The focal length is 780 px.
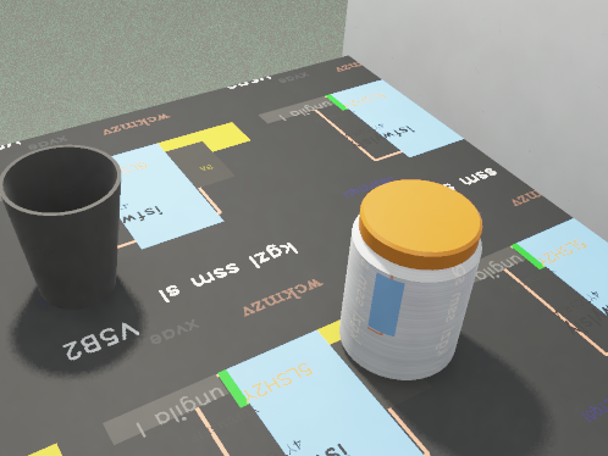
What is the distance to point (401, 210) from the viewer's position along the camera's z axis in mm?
503

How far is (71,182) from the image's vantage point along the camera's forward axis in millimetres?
582

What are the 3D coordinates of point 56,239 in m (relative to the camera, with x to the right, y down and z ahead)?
(-0.167, 0.008, 0.522)

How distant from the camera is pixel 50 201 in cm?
58.4

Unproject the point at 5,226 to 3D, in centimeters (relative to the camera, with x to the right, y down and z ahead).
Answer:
(-25.0, -0.1, 64.7)

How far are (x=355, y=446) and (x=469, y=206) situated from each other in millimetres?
171

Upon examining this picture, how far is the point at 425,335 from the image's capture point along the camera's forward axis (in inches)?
20.22

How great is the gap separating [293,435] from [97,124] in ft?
1.34

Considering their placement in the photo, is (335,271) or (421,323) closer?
(421,323)

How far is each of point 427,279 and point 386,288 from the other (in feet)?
0.09

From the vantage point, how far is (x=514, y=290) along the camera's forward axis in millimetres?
626

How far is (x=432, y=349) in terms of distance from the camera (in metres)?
0.53

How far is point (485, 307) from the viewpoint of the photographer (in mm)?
609

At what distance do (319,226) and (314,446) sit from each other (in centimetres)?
22.2

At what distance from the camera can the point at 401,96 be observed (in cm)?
85.1

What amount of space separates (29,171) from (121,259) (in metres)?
0.11

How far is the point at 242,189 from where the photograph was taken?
0.71 metres

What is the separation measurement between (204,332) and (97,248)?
9.9 centimetres

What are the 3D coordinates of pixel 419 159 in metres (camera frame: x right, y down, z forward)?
(0.112, -0.067, 0.760)
